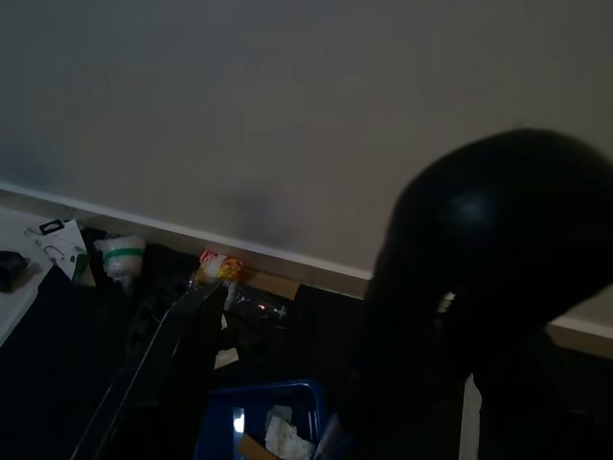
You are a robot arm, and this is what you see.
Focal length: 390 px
Let me know the depth of the point at (202, 107).
A: 912 mm
B: 484 mm
B
Is the separation between the point at (303, 13) and the camera under 600 mm?
A: Yes
B: No
A
What distance separates the point at (590, 326) from the camera?
A: 1179 mm
B: 648 mm
B
how far away is the point at (277, 190) from the camera in this shot
A: 584 mm
B: 865 mm
C: 1282 mm
A
Estimate, in the real 3D scene, the distance from the point at (277, 190) to the point at (202, 107).
A: 162 mm
B: 109 mm
A
Roughly how far is the point at (303, 93) from the point at (303, 13) in the actual scene?
A: 170 mm
B: 86 mm
C: 44 mm
D: 337 mm
B
Could you tell me how far apart the point at (590, 326) and the point at (390, 49) really are?
A: 1006 mm
B: 1698 mm
C: 353 mm
D: 595 mm
D
